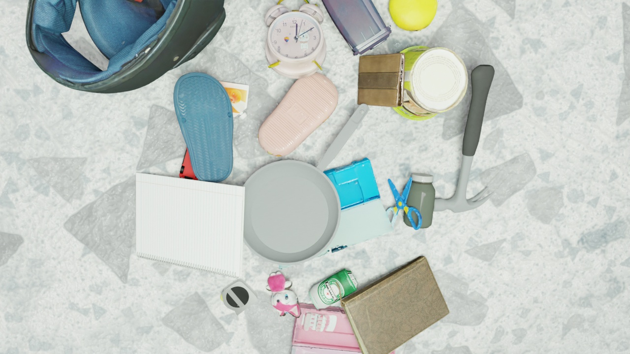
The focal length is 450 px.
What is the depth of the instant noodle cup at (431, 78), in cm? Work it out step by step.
Opposite edges: (403, 82), (467, 82)
Actual span across the line of sight ~ 12.3 cm
Span in pixels = 467 - 403 = 64 px
Distance from the camera = focal length * actual span / span in pixels = 450 * 12.3 / 64 = 86.5 cm
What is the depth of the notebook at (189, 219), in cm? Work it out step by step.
Opposite edges: (135, 225), (243, 225)
Actual span across the line of sight ~ 21.1 cm
Span in pixels = 243 - 135 = 108 px
Distance from the camera = focal length * actual span / span in pixels = 450 * 21.1 / 108 = 87.9 cm
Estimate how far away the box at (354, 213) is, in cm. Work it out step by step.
Opposite edges: (314, 255), (393, 228)
Actual span across the line of sight ~ 16.9 cm
Span in pixels = sqrt((393 - 314)**2 + (255 - 228)**2) = 83 px
Distance from the camera = focal length * actual span / span in pixels = 450 * 16.9 / 83 = 91.6 cm
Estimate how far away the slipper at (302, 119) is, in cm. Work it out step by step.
Opposite edges: (329, 79), (268, 154)
Actual span across the line of sight ~ 18.7 cm
Span in pixels = sqrt((329 - 268)**2 + (154 - 79)**2) = 97 px
Distance from the camera = focal length * actual span / span in pixels = 450 * 18.7 / 97 = 86.8 cm
